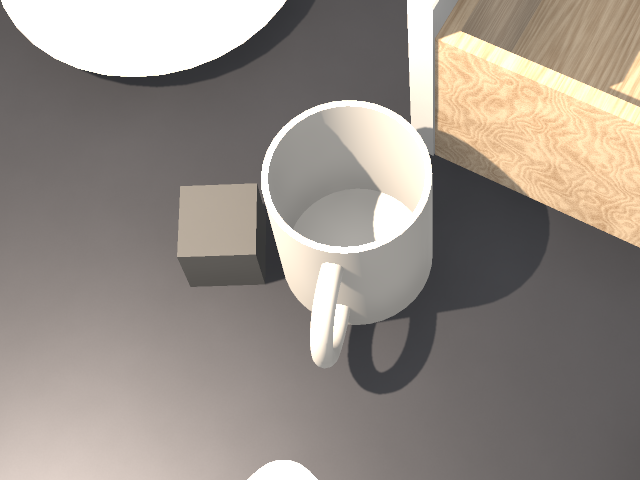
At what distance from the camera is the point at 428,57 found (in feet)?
1.868

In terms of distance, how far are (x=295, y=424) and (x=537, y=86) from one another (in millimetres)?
194

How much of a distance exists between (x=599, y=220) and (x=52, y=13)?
310mm

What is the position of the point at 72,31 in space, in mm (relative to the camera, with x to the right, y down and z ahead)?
(-132, -111, 701)

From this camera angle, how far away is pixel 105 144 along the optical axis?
68.5 centimetres

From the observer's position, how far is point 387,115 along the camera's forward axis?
580 mm

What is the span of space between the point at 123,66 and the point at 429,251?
191 millimetres

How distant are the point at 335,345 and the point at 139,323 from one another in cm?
10.6

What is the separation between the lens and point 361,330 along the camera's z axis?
632 millimetres

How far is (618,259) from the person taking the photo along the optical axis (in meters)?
0.636

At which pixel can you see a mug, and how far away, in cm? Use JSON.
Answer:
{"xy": [348, 202], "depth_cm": 65.5}

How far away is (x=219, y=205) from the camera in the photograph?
0.624m

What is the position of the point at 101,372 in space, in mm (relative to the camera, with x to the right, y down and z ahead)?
(-105, 64, 633)

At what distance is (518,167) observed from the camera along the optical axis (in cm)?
61.8

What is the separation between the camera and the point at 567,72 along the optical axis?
0.662 metres

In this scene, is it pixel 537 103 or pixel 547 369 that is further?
pixel 547 369

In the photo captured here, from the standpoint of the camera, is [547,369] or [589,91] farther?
[547,369]

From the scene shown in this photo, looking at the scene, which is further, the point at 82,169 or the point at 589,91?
the point at 82,169
